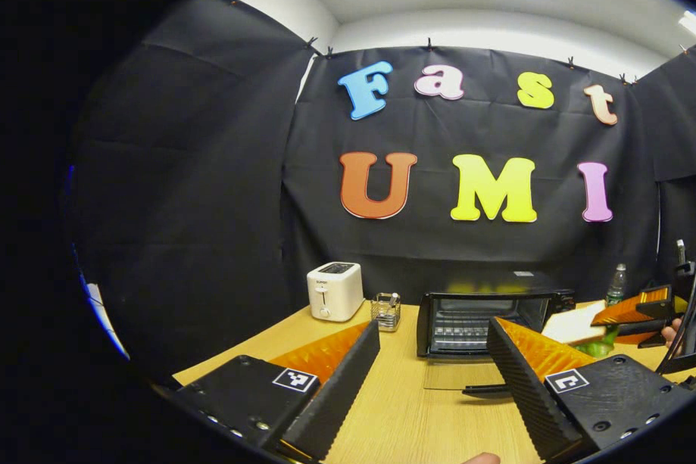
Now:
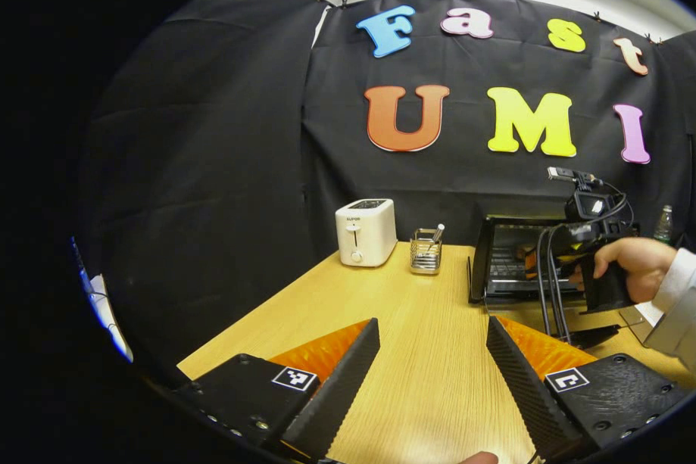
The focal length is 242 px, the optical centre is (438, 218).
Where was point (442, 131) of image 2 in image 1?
[408, 200]
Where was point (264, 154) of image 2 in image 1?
[248, 210]
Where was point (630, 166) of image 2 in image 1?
[591, 226]
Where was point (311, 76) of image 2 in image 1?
[294, 135]
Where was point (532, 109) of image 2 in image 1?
[495, 176]
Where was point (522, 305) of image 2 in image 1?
[463, 365]
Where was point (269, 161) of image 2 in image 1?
[252, 217]
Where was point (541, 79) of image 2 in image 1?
[506, 142]
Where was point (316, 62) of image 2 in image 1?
[299, 119]
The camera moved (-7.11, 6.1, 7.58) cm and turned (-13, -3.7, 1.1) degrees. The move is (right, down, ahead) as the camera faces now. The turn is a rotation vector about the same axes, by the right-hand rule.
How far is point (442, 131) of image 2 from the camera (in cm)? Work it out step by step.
Same point in image 1: (408, 200)
Lens distortion: too large to triangulate
Depth: about 78.6 cm
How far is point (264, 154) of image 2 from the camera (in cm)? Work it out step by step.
Same point in image 1: (248, 210)
Lens distortion: too large to triangulate
Depth: about 60.5 cm
